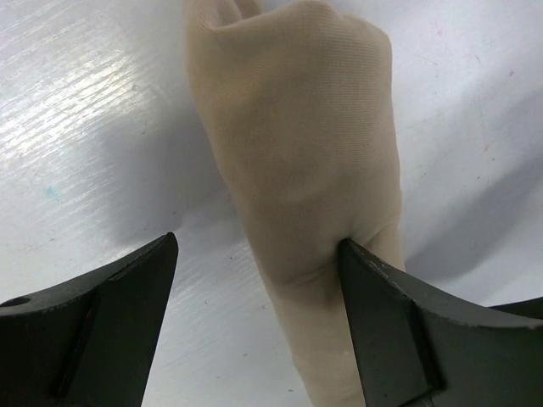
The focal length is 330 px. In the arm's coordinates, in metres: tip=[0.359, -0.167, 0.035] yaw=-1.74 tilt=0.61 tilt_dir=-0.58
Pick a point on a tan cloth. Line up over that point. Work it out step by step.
Tan cloth: at (291, 80)
Where the gripper would land: (256, 244)
Gap right in the picture ≈ 0.013 m
Gap up in the picture ≈ 0.069 m
Picture right, in the arm's axes = (cos(yaw), sin(yaw)) = (cos(-1.74), sin(-1.74)) = (-0.168, -0.986)
Picture up, in the arm's axes = (-sin(yaw), cos(yaw)) = (0.986, -0.168)
Move = gap right · picture right + gap up · picture up = 0.013 · (-0.168, -0.986) + 0.069 · (0.986, -0.168) = (0.066, -0.024) m
Target = tip + move = (0.359, -0.167) + (0.066, -0.024) = (0.425, -0.191) m
Length of the move = √(0.066² + (-0.024)²) = 0.070 m
Lined up to begin with (within 0.02 m)? 0.070 ≥ 0.02, so no
